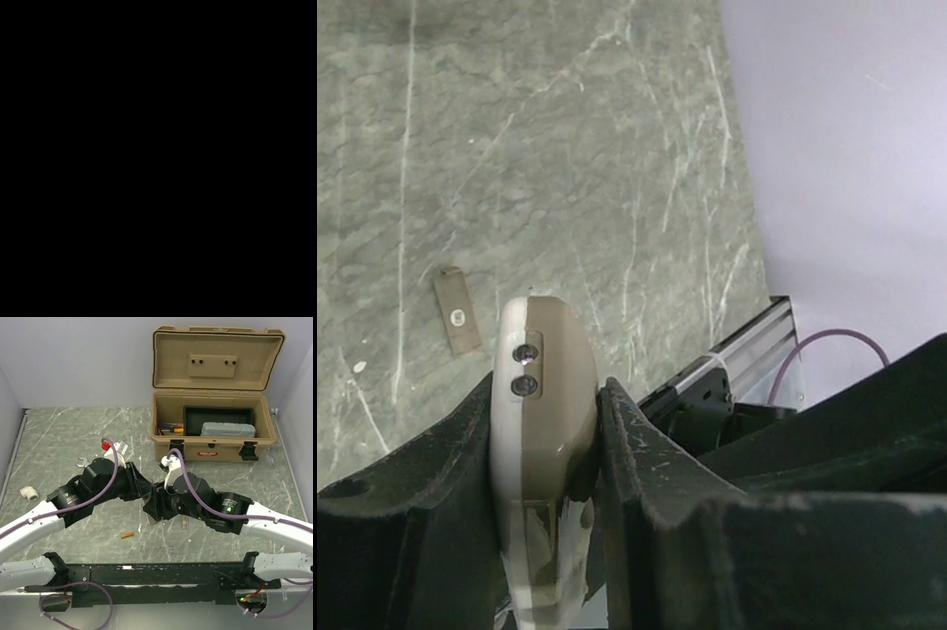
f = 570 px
Depth estimate for the surface at (469,30), please.
=> 15.2 inches
Quick one: the remote control seen at (543,352) or the surface at (833,270), which is farther out from the camera?
=> the surface at (833,270)
What's the distance from my viewpoint to the surface at (691,330)?
=> 23.4 inches
How far into the scene is the surface at (320,140), counting from the camera?
=> 12.1 inches
